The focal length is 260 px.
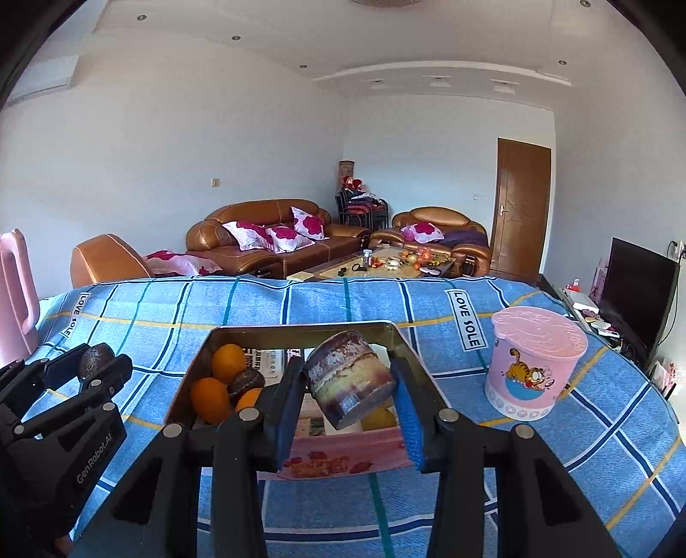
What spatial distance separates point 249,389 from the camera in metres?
0.201

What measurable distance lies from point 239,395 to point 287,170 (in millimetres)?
3482

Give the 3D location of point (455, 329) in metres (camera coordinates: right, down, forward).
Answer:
(0.139, 0.042, 0.314)

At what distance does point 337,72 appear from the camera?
2.786 m

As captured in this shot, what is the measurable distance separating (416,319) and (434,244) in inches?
114.11

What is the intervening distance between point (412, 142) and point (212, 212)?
314.5 cm

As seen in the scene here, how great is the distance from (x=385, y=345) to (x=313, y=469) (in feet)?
0.577

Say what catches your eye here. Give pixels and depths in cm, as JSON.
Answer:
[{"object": "stubby purple-brown cut chunk", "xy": [350, 386], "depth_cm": 9.2}, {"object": "cartoon cat", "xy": [519, 371], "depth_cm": 18.3}, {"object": "box", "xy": [300, 331], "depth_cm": 27.7}]

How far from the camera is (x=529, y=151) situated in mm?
2805

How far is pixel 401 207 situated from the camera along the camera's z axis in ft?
13.071

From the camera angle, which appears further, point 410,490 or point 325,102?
point 325,102

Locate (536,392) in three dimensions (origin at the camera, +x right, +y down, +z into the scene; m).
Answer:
(0.166, 0.084, 0.174)

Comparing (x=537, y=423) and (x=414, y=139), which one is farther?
(x=414, y=139)

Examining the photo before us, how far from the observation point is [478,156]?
3.217 meters

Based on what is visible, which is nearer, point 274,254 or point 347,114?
point 274,254

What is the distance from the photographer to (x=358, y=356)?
98 millimetres

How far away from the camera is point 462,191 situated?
11.466 feet

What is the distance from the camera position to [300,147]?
3.253 meters
